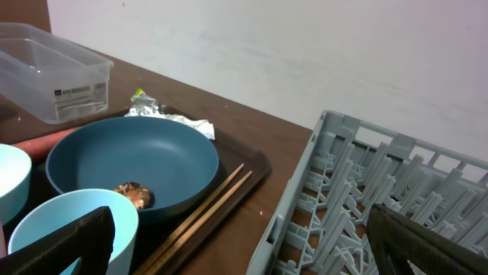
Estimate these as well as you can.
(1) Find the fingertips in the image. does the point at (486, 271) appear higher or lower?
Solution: Lower
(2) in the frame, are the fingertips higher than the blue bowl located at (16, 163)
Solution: No
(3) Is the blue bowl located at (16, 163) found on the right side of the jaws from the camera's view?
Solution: No
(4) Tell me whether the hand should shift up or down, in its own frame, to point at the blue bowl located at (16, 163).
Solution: Down
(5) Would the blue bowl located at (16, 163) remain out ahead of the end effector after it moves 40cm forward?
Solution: No
